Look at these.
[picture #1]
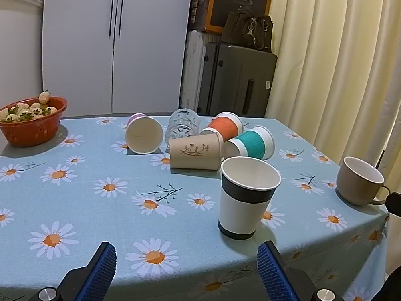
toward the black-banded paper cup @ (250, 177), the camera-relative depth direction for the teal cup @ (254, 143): closer
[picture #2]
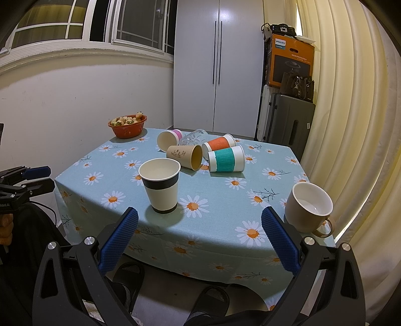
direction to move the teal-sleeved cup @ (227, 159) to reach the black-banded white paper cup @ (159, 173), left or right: left
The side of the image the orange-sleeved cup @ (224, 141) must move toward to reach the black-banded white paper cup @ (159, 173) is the left.
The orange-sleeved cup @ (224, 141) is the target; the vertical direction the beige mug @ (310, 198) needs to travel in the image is up.
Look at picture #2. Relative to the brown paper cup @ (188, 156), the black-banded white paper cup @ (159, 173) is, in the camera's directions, 4.8cm left, 3.9cm down and 11.0cm back.
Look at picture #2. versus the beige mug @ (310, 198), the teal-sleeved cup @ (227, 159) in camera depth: farther
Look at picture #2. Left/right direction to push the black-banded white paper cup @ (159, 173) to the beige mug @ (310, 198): right.
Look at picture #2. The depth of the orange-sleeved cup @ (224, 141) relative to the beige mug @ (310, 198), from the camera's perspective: farther.
